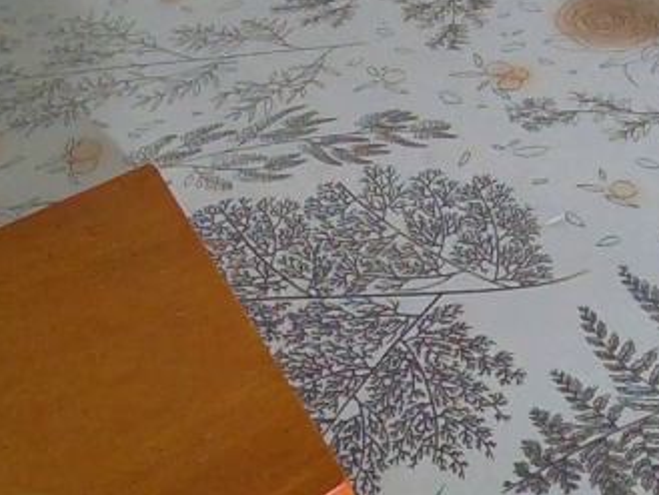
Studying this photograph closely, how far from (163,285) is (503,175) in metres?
0.105

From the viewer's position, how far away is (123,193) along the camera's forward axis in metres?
0.229

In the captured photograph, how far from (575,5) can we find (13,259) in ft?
0.708

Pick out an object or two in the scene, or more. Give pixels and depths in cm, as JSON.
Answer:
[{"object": "orange board", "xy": [53, 379], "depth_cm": 18.9}]

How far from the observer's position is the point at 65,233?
0.222m

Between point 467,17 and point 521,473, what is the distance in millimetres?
190

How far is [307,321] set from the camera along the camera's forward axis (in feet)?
0.689

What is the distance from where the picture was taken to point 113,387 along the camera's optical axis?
185 mm

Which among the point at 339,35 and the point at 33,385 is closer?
the point at 33,385

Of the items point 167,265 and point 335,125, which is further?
point 335,125

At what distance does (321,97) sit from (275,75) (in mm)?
24

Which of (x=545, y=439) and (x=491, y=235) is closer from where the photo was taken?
(x=545, y=439)

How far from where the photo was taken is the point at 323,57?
11.52 inches

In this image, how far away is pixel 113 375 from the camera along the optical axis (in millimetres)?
187

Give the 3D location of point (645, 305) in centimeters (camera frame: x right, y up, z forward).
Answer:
(8.2, -1.5, 19.4)

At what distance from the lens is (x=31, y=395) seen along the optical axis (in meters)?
0.187

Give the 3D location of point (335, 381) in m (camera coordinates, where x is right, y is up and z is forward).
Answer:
(0.002, -0.033, 0.196)

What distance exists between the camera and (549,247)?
0.698 ft
